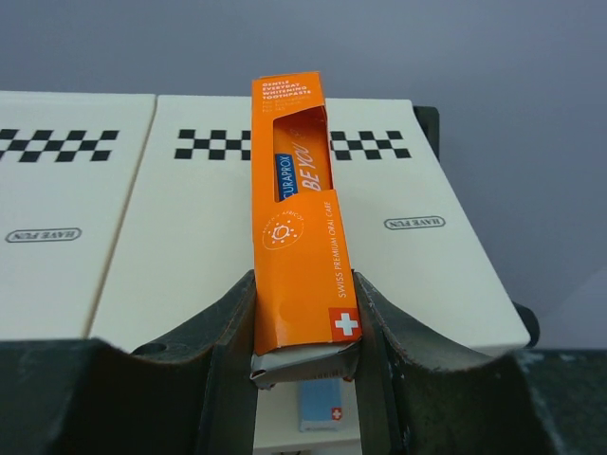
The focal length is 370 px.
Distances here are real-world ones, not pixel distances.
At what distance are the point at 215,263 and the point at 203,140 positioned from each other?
0.118 metres

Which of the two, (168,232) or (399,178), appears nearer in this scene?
(168,232)

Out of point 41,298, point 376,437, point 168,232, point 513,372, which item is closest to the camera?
point 513,372

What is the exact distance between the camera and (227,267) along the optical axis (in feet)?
0.702

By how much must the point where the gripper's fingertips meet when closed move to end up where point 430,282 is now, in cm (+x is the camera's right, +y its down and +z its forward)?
(7.1, 1.1, 6.9)

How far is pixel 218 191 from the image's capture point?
25.4cm

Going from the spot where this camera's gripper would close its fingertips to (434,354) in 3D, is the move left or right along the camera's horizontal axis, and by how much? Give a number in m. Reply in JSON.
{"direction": "right", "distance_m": 0.024}

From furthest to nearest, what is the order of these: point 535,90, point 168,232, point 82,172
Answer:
1. point 535,90
2. point 82,172
3. point 168,232

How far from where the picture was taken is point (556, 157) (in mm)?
386

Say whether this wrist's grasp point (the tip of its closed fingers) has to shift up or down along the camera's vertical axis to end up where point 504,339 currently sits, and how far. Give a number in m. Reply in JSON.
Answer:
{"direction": "down", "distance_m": 0.039}

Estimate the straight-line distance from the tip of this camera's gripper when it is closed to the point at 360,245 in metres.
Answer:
0.090

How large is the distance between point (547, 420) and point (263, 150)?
0.493ft

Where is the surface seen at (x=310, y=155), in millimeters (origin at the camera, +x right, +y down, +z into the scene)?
(0, -37, 177)

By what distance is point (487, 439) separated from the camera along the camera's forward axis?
0.131ft

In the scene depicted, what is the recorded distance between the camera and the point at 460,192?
439 millimetres

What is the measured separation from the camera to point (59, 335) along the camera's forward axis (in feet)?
0.587

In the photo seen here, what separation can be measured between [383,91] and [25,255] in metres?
0.333

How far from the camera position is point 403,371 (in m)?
0.063

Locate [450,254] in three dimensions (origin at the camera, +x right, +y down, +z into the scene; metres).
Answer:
(0.087, 0.013, 0.234)

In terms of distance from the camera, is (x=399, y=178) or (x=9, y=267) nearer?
(x=9, y=267)

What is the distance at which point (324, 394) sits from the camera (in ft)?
1.103

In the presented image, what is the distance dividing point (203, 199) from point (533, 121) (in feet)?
1.087

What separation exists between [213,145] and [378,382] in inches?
9.60

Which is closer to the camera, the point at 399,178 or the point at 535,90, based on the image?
the point at 399,178

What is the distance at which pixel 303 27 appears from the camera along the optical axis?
367mm

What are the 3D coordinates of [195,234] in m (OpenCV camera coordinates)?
(-0.070, 0.001, 0.228)

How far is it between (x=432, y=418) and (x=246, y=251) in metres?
0.177
